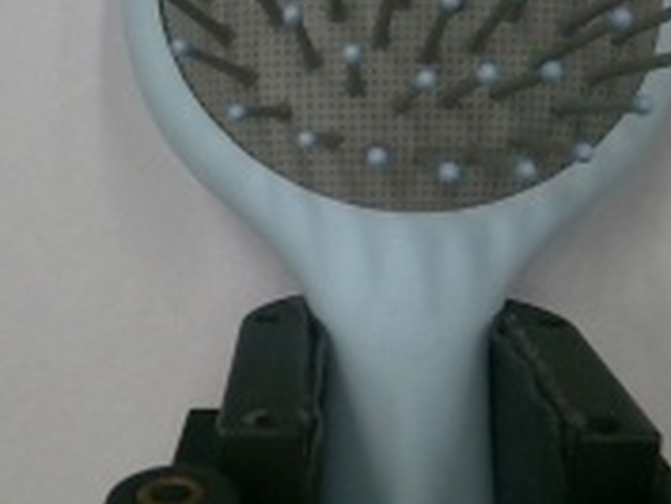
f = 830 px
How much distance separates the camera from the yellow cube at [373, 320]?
I don't see a yellow cube.
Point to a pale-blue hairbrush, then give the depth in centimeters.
[407, 134], 8.1cm
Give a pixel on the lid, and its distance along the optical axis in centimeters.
I can't find the lid in this picture.
